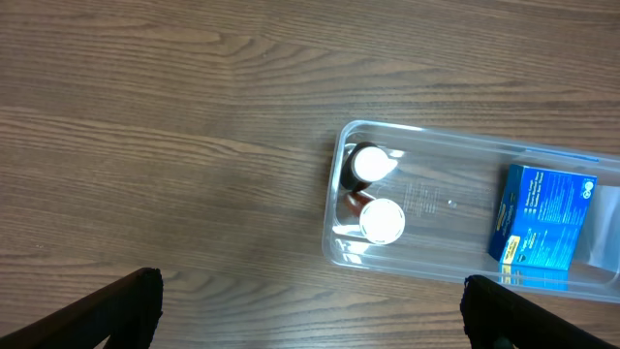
the spot at (271,328) z distance from camera (metres): 0.372
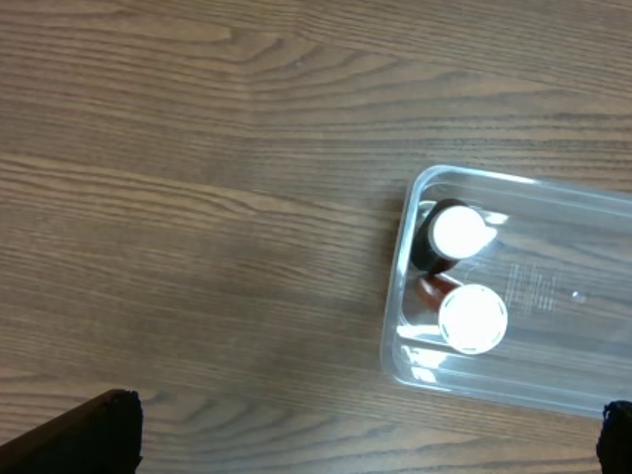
the spot at (200,39) z distance from camera (metres): 0.383
